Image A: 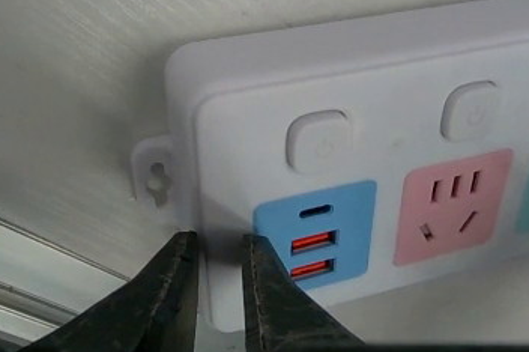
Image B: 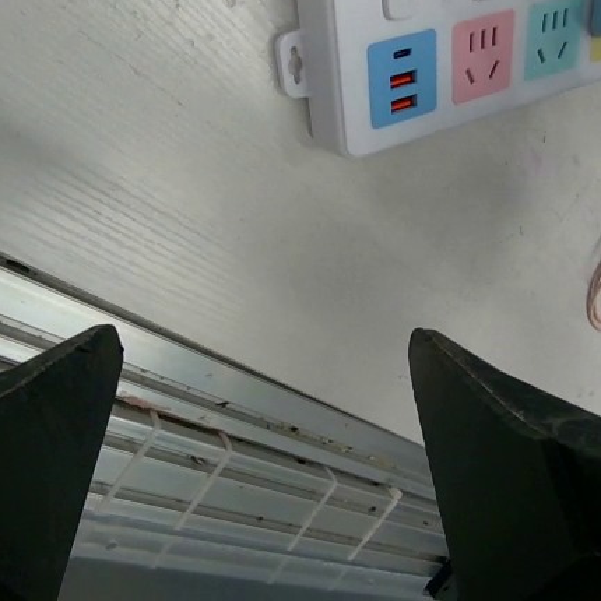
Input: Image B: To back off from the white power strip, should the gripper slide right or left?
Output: left
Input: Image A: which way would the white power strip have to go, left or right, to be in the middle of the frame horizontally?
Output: left
